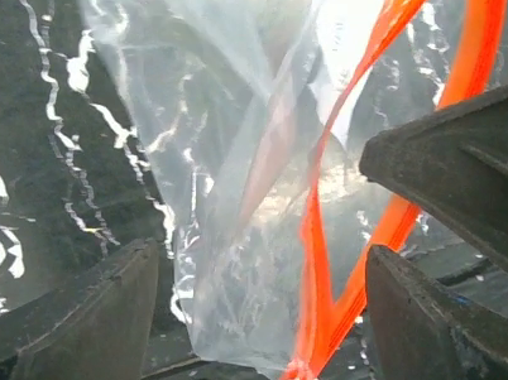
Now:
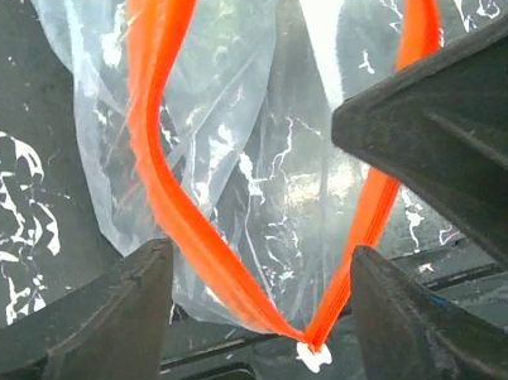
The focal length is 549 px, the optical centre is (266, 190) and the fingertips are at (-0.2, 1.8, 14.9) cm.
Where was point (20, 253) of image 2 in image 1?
out of view
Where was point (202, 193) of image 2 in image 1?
[168, 213]
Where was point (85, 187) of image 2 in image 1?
[49, 210]
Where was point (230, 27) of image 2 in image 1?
[196, 55]
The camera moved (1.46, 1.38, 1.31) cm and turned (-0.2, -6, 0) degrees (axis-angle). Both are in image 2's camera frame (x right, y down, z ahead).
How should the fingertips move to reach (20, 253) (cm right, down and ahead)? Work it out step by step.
In image 1: out of view, so can't triangulate
Depth by eye ≈ 36.3 cm
Right of the camera = (x - centre x) · depth / focal length = (20 - 266) · 36.3 / 549 = -16.3 cm
Down from the camera = (y - centre y) · depth / focal length = (253 - 190) · 36.3 / 549 = 4.2 cm
From the fingertips = (right, down, depth) - fingertips = (-16.3, 4.2, 36.3) - (-0.2, 1.8, 14.9) = (-16.1, 2.4, 21.4) cm
Between the fingers? no
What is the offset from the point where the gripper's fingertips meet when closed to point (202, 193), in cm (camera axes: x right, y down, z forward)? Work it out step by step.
In image 1: (168, 213)
Lens distortion: small
Corrected for the turn = (168, 213) rotated by (0.2, 6, 0) degrees = (226, 211)
Parallax in x = 226 - 202 = 24 px
Pixels from centre = 226 - 266 = -40 px
Depth = (focal length · move right - pixels from centre · move ahead) / parallax = (549 · 1.46 - (-40) · 1.31) / 24 = (801.54 - (-52.4)) / 24 = 853.94 / 24 = 35.6 cm
Right of the camera = (x - centre x) · depth / focal length = (202 - 266) · 35.6 / 549 = -4.2 cm
Down from the camera = (y - centre y) · depth / focal length = (193 - 190) · 35.6 / 549 = 0.2 cm
From the fingertips = (right, down, depth) - fingertips = (-4.2, 0.2, 35.6) - (-0.2, 1.8, 14.9) = (-4.0, -1.6, 20.7) cm
Between the fingers? no
